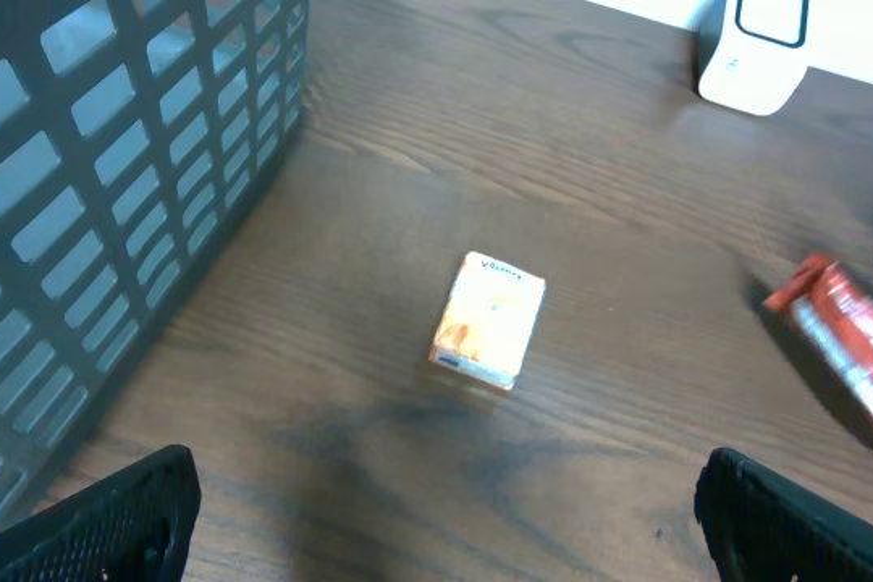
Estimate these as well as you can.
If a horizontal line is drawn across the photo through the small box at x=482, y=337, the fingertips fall below it.
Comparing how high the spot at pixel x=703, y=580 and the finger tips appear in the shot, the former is lower.
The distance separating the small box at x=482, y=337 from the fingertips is 8.3 inches.
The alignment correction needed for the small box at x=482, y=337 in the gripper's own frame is 0.8 inches right and 3.3 inches down.
